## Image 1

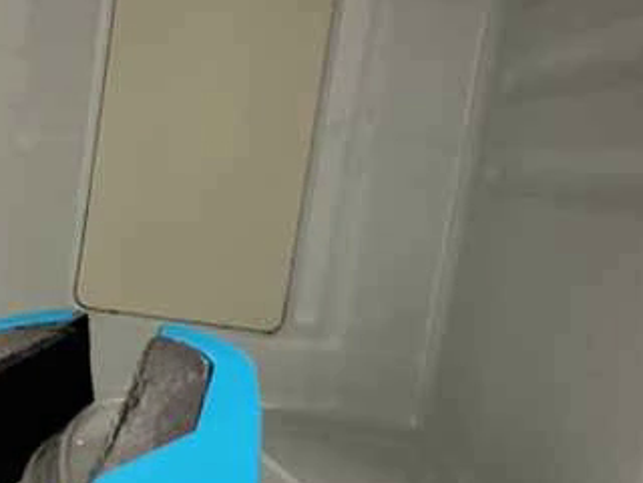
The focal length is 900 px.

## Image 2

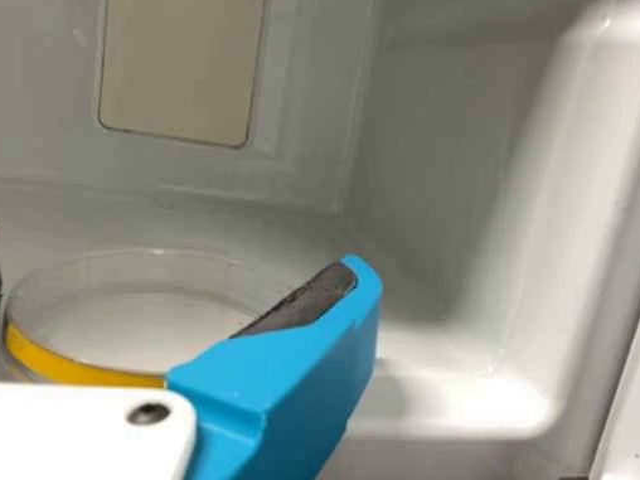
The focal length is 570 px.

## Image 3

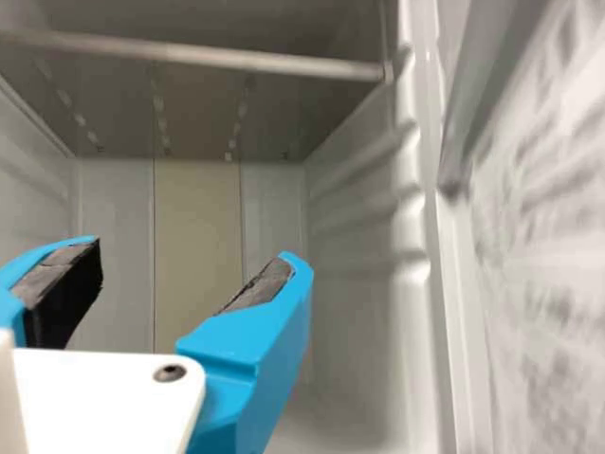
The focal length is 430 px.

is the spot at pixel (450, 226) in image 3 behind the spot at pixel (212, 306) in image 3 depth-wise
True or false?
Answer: False.
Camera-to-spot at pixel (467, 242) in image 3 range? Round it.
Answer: Roughly 24 cm.
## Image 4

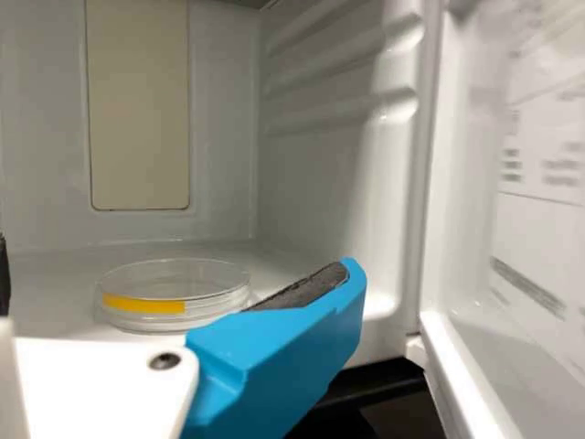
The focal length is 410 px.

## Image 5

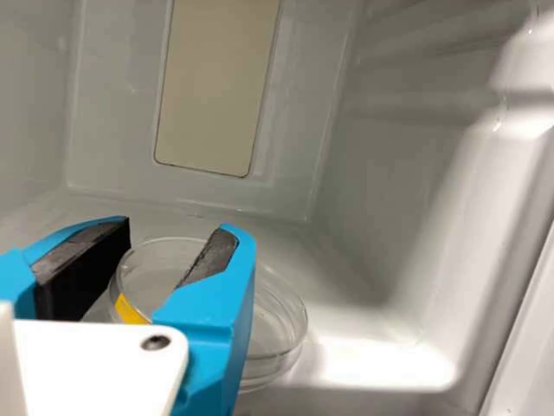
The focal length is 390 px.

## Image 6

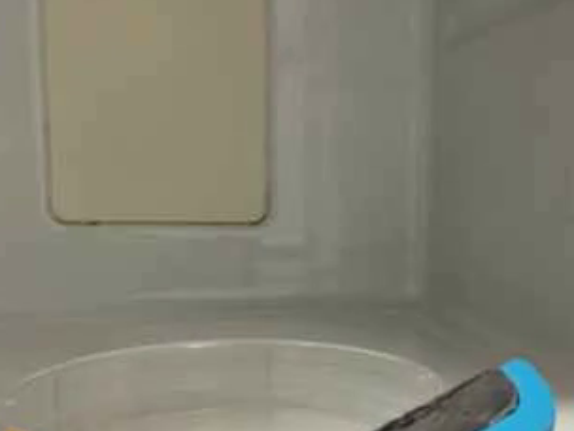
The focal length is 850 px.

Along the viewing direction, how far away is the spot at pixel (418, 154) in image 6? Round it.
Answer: Roughly 38 cm.
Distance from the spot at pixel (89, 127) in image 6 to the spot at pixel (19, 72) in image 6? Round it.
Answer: Roughly 3 cm.
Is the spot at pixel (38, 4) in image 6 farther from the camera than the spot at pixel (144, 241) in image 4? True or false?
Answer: False.
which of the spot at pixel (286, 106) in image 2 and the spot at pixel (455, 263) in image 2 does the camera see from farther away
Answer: The spot at pixel (286, 106) in image 2.
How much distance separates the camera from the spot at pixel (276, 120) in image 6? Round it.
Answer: Roughly 38 cm.
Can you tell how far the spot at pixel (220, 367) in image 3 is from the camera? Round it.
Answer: Roughly 7 cm.
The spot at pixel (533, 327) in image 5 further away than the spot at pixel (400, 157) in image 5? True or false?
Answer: False.
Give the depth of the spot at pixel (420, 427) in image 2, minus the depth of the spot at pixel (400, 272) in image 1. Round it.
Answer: -23 cm.
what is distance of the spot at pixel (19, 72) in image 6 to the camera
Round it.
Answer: Roughly 36 cm.
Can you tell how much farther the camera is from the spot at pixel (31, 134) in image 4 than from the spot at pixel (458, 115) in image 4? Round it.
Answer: Roughly 16 cm.
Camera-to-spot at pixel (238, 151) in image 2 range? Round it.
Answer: Roughly 33 cm.
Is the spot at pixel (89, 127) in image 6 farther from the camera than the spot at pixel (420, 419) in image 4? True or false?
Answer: True.
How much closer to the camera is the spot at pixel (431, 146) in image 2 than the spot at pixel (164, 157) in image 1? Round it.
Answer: 12 cm.
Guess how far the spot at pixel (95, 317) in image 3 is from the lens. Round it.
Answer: Roughly 45 cm.
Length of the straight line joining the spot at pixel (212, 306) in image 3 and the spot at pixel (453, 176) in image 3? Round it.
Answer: Roughly 31 cm.
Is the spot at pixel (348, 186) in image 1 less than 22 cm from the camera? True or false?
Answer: False.
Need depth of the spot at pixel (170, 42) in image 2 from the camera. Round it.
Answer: Roughly 30 cm.
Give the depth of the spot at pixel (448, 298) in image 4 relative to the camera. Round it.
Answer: Roughly 25 cm.
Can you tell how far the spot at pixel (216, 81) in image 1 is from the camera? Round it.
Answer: Roughly 38 cm.
